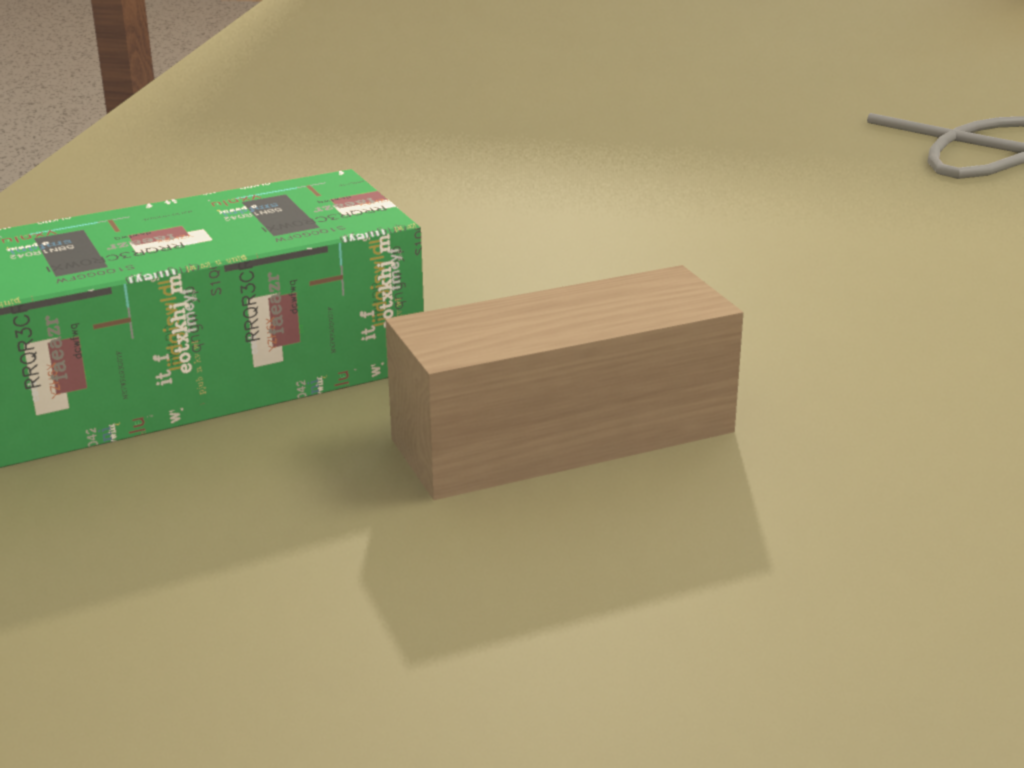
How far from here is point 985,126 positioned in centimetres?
56.7

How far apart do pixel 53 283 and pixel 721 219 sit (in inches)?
8.99

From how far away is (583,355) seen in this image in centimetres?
34.1

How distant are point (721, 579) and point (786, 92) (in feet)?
1.131

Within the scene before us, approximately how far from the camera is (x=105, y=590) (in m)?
0.313

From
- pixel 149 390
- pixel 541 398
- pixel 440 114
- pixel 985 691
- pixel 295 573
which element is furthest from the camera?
pixel 440 114

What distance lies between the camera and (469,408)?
33.5cm

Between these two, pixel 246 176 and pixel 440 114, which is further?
pixel 440 114

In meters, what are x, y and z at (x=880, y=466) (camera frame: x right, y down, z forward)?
(0.087, 0.019, 0.355)

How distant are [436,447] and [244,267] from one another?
0.069m

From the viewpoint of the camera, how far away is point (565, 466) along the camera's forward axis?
1.159 feet

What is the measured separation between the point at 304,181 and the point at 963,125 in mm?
277

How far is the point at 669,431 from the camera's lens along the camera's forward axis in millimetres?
361

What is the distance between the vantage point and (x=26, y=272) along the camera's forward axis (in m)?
0.354

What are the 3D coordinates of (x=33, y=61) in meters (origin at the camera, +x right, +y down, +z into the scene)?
(-0.967, -0.652, 3.034)

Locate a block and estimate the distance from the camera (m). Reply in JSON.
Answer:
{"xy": [561, 378], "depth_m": 0.342}

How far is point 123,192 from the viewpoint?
0.517 metres

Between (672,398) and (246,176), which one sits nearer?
(672,398)
